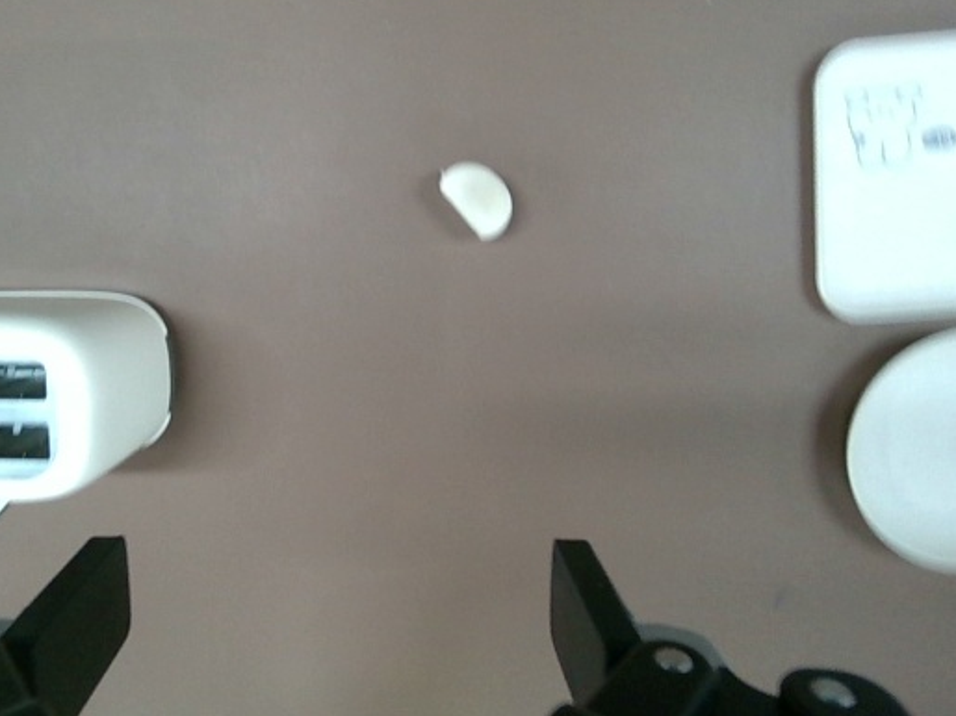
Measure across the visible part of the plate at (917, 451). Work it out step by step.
True size ≈ 17.9 cm
Edges: (909, 345), (909, 561)
Apparent size = 561 - 345 = 216 px
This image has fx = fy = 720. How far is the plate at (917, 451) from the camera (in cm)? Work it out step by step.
Distance = focal length * true size / apparent size = 720 * 17.9 / 216 = 59.7 cm
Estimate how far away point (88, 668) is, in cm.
12.8
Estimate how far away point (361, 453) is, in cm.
62.9
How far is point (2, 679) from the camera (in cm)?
9.9
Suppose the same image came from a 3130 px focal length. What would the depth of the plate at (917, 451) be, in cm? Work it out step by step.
Distance = focal length * true size / apparent size = 3130 * 17.9 / 216 = 259.4 cm
